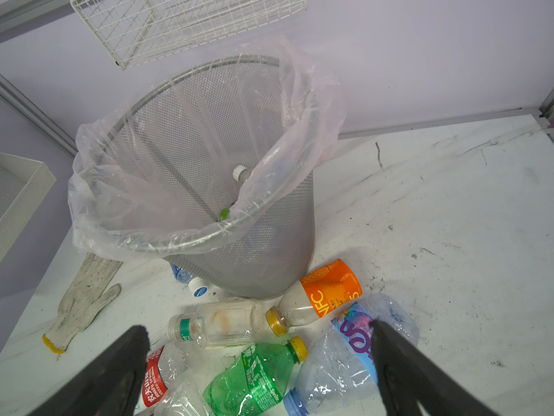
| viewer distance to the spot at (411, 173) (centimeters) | 48.5 |
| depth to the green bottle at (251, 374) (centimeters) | 32.4 |
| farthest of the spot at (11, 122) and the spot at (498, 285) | spot at (11, 122) |
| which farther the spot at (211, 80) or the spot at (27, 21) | spot at (27, 21) |
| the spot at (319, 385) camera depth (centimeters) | 31.2 |
